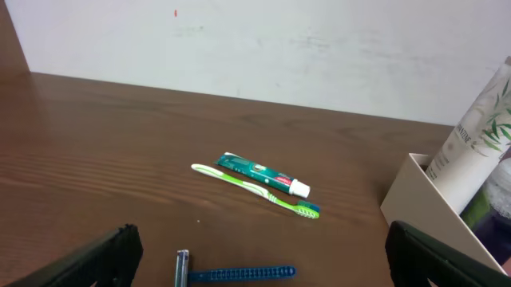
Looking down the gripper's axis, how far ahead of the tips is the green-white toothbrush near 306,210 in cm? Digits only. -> 18.4
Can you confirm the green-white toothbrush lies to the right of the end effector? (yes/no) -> yes
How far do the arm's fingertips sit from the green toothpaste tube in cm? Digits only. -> 26.1
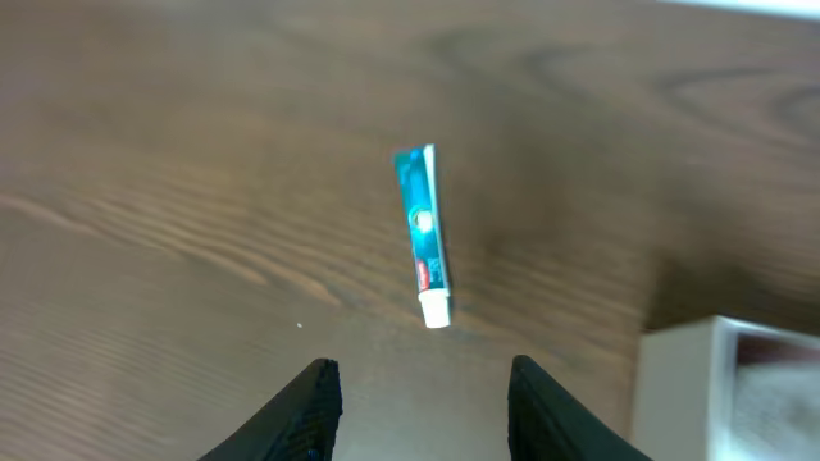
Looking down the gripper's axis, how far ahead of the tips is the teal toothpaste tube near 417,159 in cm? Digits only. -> 26.0
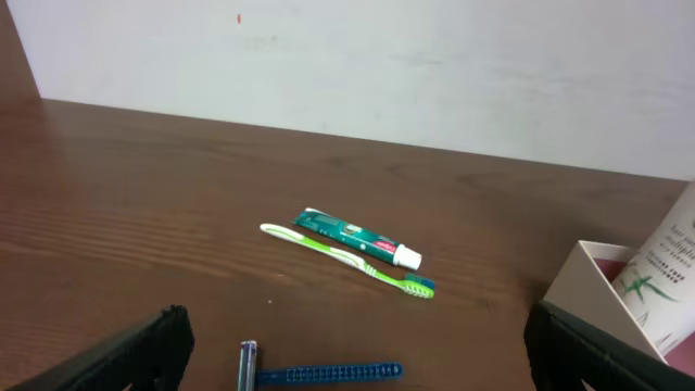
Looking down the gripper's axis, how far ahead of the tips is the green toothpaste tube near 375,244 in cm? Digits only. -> 22.4
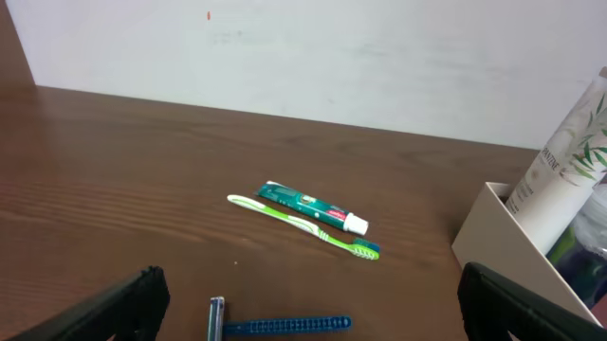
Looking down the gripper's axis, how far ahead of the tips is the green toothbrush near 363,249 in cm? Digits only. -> 18.4
